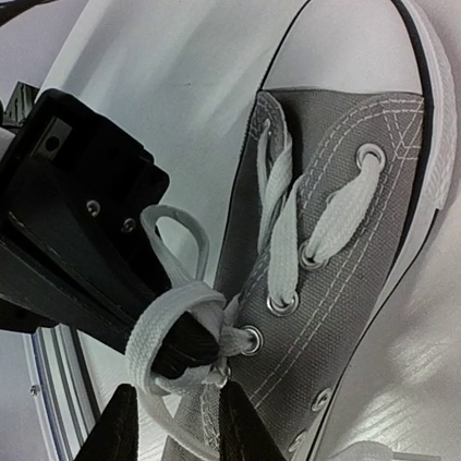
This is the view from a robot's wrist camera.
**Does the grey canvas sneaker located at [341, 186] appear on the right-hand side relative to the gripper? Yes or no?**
yes

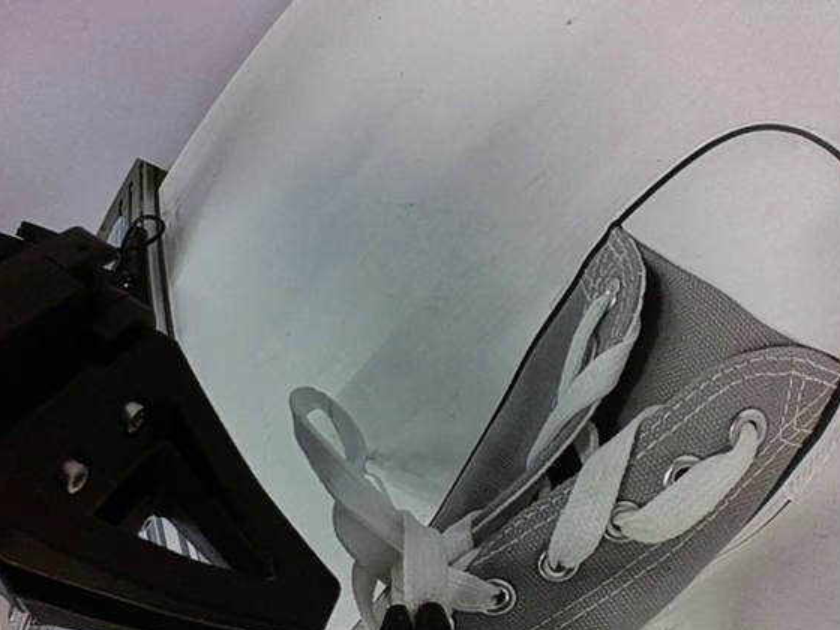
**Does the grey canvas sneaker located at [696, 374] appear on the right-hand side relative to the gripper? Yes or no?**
yes

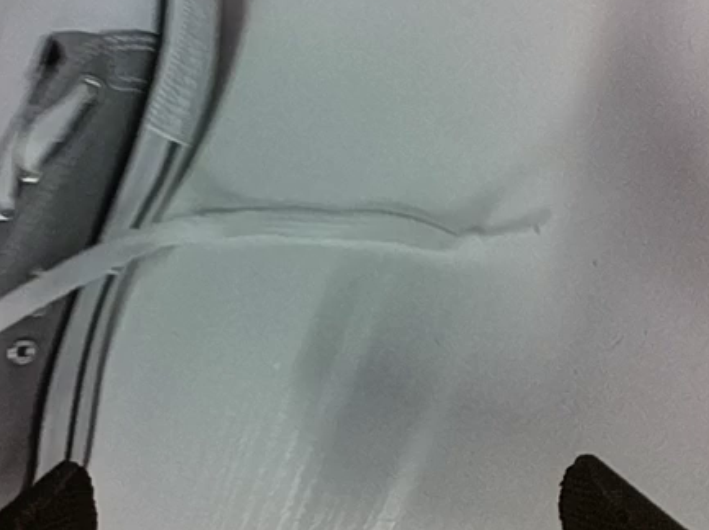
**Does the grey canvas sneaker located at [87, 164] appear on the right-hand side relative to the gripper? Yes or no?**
no

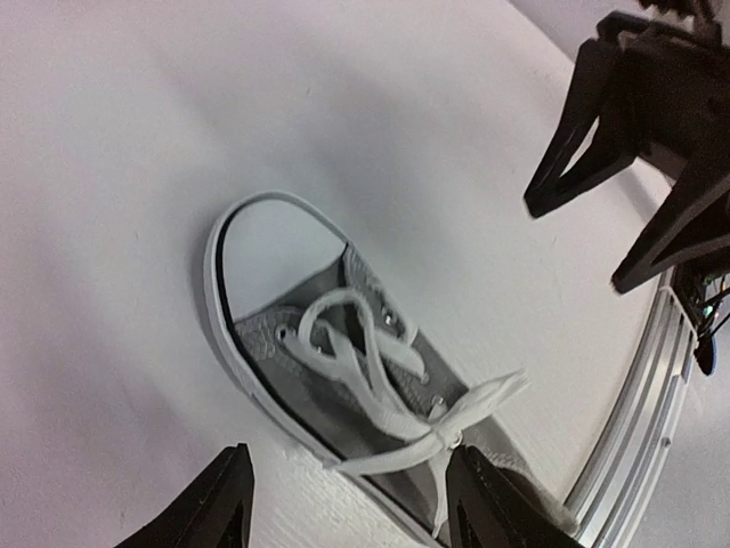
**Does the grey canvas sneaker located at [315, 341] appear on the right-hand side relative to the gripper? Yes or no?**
no

